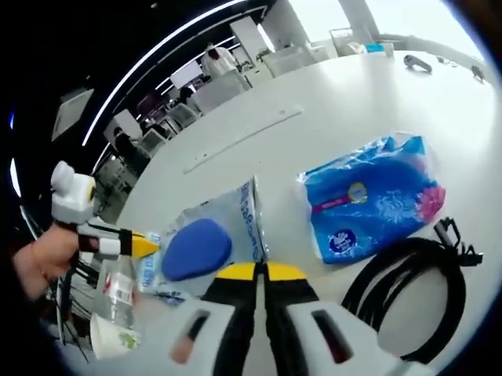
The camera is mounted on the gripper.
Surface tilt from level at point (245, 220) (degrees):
20
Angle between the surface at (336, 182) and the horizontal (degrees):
72
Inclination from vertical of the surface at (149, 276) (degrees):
79
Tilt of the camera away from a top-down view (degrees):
52
